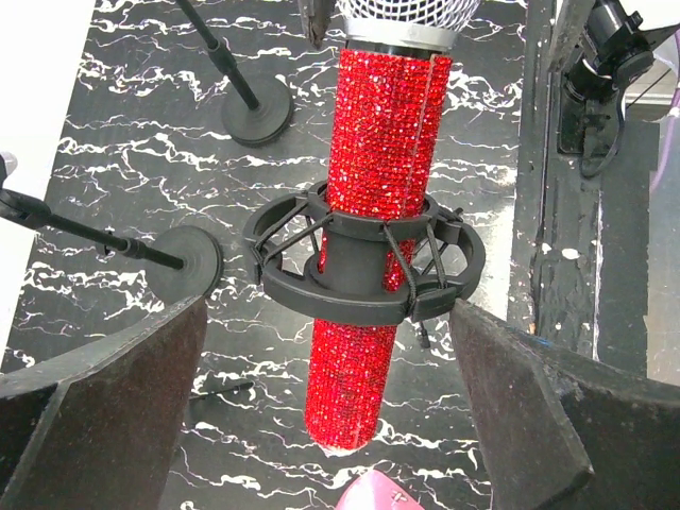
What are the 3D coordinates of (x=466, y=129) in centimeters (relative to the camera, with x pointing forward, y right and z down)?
(55.9, 18.2, -17.4)

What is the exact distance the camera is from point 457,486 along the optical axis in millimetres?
483

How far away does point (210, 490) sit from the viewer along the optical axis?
0.53 metres

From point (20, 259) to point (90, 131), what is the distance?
9.00 inches

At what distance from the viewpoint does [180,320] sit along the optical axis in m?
0.12

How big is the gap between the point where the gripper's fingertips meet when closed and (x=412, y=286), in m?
0.04

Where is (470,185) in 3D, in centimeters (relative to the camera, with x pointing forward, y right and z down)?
(54.4, 18.1, -9.6)

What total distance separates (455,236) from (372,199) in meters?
0.06

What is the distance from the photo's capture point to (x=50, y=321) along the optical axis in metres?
0.61

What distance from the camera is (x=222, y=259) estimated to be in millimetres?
582

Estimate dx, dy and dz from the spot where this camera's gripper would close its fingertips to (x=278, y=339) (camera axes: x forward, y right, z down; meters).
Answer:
(0.401, -0.068, 0.089)

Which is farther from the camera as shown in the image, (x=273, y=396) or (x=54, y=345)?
(x=54, y=345)

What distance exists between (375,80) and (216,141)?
21.13 inches

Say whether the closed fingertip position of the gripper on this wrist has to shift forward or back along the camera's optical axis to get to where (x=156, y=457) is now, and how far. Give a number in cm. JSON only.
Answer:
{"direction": "back", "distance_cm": 4.0}

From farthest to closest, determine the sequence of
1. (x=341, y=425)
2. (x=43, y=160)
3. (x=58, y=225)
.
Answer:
(x=43, y=160) → (x=58, y=225) → (x=341, y=425)

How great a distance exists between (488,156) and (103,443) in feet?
1.82

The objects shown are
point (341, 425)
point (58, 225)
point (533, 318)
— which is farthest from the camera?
point (533, 318)

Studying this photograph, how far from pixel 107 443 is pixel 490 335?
0.10 meters

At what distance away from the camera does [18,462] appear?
6.1cm

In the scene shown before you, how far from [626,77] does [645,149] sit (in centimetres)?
12.0

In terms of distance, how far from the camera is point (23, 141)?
62.2 cm

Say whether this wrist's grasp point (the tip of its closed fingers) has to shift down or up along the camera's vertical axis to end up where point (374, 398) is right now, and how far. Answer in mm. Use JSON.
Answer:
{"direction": "down", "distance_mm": 53}

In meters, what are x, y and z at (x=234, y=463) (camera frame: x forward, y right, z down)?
(0.531, -0.126, 0.264)

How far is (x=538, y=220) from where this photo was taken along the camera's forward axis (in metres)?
0.53

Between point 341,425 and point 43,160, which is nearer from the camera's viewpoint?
point 341,425

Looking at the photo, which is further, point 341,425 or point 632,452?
point 341,425

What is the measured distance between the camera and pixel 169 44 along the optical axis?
670 millimetres
